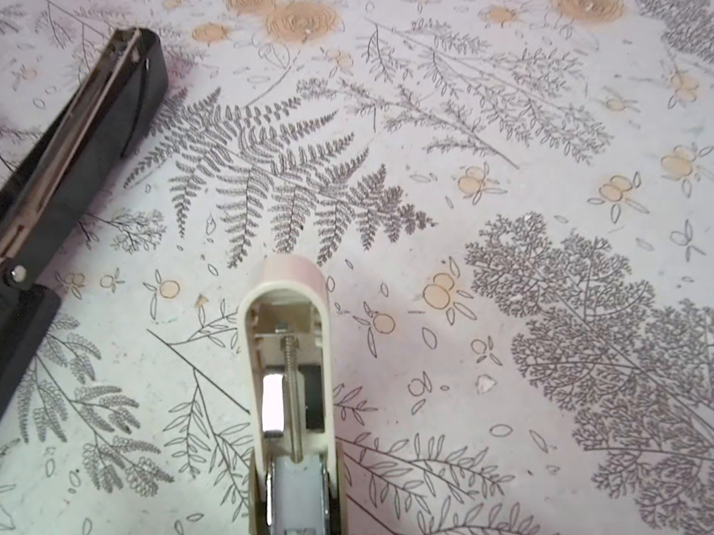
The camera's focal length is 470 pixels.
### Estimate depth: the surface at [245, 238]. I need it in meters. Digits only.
0.205

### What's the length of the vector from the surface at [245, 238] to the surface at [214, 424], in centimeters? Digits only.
7.8

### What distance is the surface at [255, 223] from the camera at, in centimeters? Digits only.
21.0

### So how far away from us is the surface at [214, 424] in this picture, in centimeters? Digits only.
15.9

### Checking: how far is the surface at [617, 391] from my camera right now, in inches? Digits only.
6.8

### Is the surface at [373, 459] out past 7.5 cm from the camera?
Yes.

